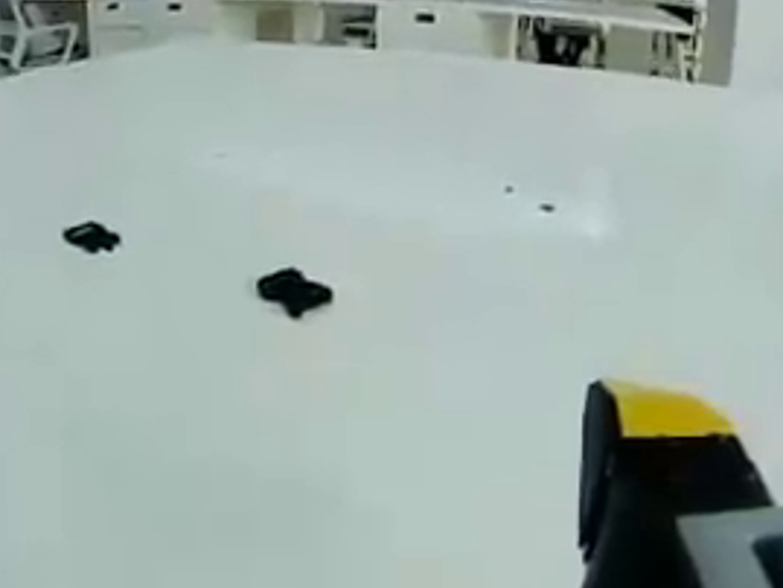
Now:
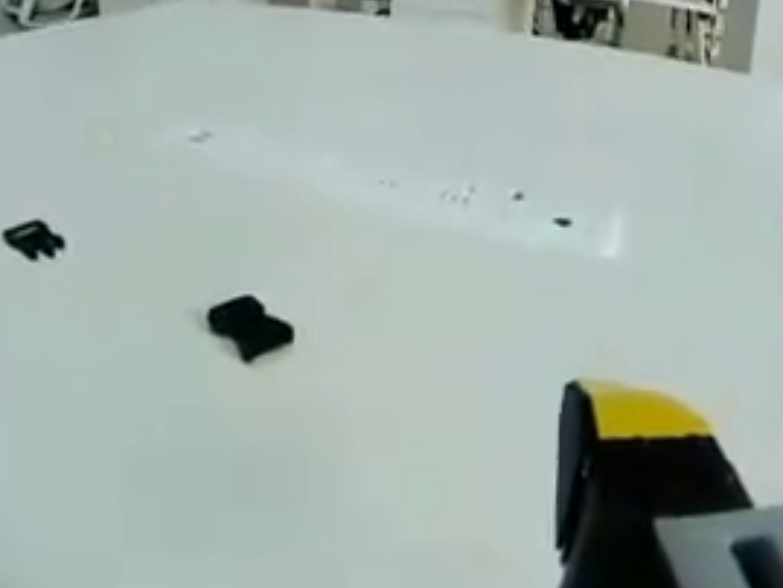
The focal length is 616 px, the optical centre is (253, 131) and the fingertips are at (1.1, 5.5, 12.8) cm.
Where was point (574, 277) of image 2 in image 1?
[579, 270]
